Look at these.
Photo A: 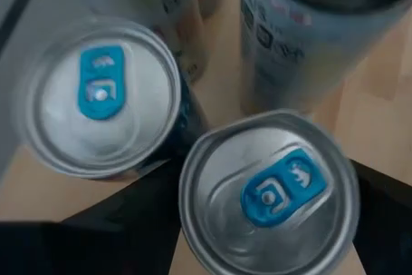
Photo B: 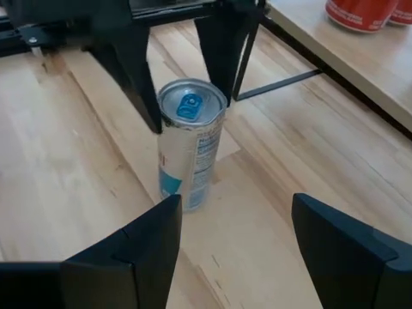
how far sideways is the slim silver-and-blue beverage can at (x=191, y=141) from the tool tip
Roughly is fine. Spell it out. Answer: three centimetres left
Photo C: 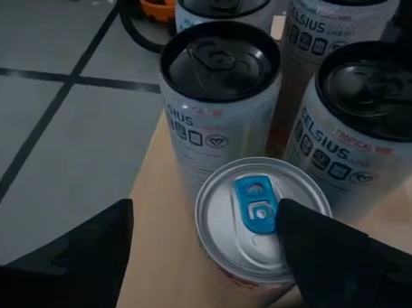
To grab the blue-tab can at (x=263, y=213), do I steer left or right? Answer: right
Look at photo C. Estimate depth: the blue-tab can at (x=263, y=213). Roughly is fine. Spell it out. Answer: eleven centimetres
